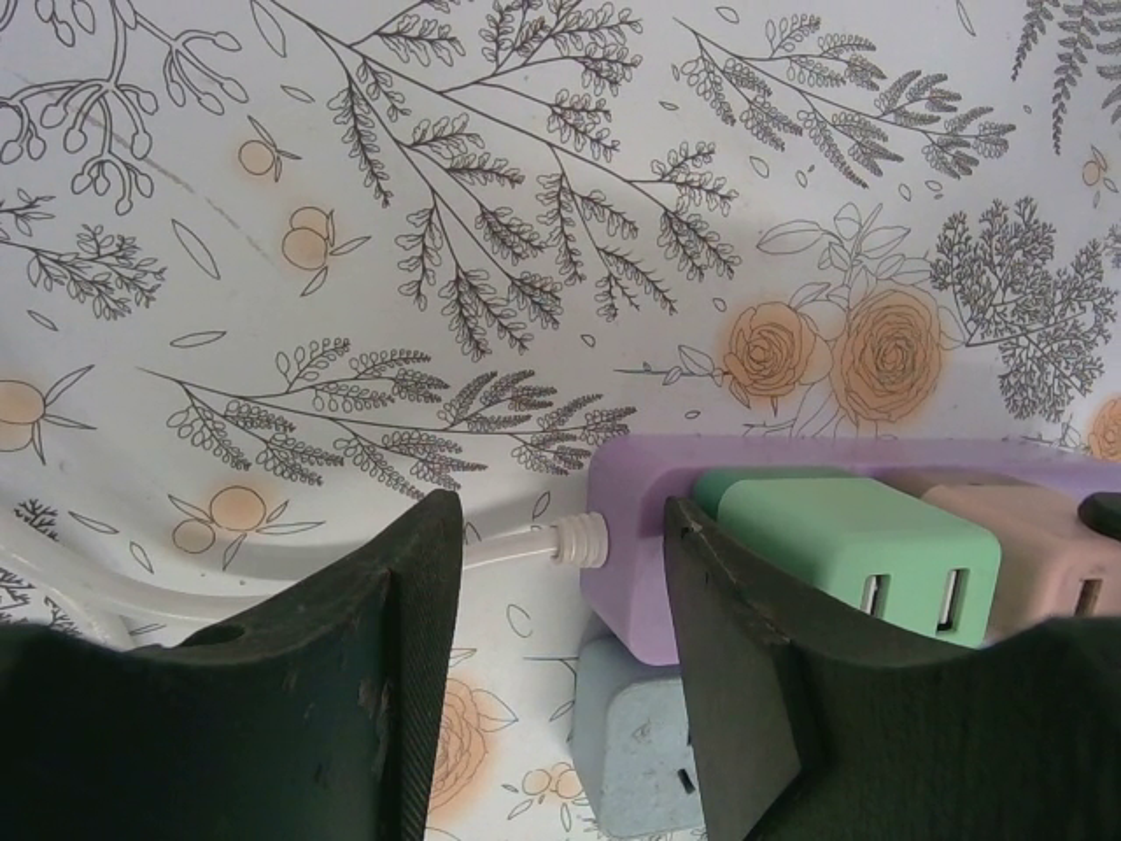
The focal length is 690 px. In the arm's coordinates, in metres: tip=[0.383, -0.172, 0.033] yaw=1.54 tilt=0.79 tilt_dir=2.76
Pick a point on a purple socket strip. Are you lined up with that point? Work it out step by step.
Purple socket strip: pixel (640, 472)
Going straight down, the gripper lands at: (526, 481)
Error right in the picture ≈ 0.019 m
Error up in the picture ≈ 0.007 m
Picture right, in the arm's axes = (cos(yaw), sin(yaw)) = (cos(1.54), sin(1.54)) = (0.031, 1.000)
Picture up, in the arm's axes = (-sin(yaw), cos(yaw)) = (-1.000, 0.031)
Move = error right × picture right + error up × picture up = 0.019 × (0.031, 1.000) + 0.007 × (-1.000, 0.031) = (-0.006, 0.019) m
Goal = tip + move = (0.383, -0.172) + (-0.006, 0.019) = (0.377, -0.153) m
Distance to move = √((-0.006)² + 0.019²) = 0.01992 m
Lined up (within 0.02 m)? 0.01992 < 0.02, so yes
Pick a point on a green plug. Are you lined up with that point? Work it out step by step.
Green plug: pixel (913, 565)
Going straight down, the gripper lands at: (526, 481)
Error right in the picture ≈ 0.047 m
Error up in the picture ≈ -0.002 m
Picture right, in the arm's axes = (cos(yaw), sin(yaw)) = (cos(1.54), sin(1.54)) = (0.031, 1.000)
Picture up, in the arm's axes = (-sin(yaw), cos(yaw)) = (-1.000, 0.031)
Move = error right × picture right + error up × picture up = 0.047 × (0.031, 1.000) + (-0.002) × (-1.000, 0.031) = (0.003, 0.047) m
Goal = tip + move = (0.383, -0.172) + (0.003, 0.047) = (0.386, -0.125) m
Distance to move = √(0.003² + 0.047²) = 0.047 m
Lined up (within 0.02 m)? 0.047 ≥ 0.02, so no
